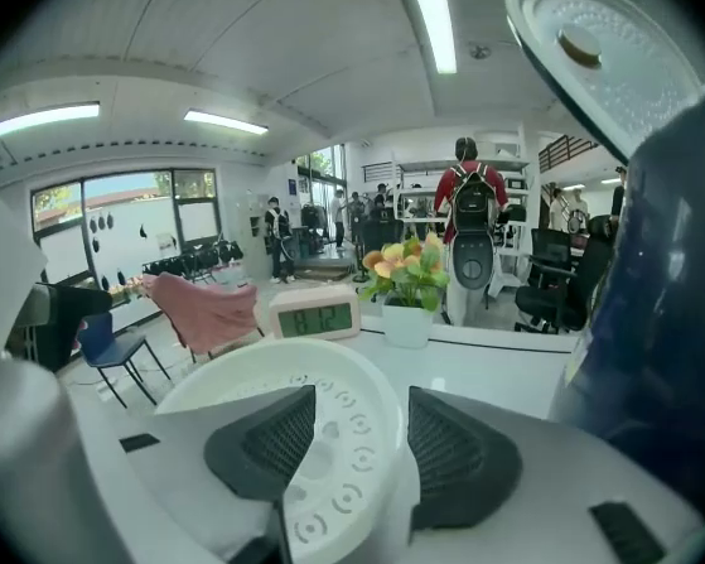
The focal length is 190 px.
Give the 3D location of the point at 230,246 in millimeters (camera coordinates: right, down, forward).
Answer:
(-1842, -547, 2600)

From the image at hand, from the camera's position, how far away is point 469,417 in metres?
0.06

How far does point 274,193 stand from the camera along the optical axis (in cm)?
418.4

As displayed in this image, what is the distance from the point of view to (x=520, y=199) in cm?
216.8

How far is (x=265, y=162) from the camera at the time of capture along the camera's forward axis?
12.645ft

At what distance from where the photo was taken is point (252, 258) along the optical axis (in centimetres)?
378.0

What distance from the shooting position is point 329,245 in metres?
5.13

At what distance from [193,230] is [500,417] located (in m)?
4.45

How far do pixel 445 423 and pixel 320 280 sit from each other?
3535 millimetres

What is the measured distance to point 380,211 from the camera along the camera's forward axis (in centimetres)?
212.1

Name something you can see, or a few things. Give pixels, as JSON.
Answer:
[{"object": "tray", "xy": [336, 387]}]

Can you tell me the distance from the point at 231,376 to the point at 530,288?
194.4cm

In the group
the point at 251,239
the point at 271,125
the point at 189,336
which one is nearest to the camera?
the point at 189,336

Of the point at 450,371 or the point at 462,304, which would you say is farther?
the point at 462,304

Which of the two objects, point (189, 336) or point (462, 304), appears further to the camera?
point (462, 304)

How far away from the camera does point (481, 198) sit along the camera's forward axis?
119.5cm

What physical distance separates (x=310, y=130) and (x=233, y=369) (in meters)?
3.85

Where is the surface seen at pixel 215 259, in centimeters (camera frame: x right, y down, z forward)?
(-192.5, -33.7, 235.8)
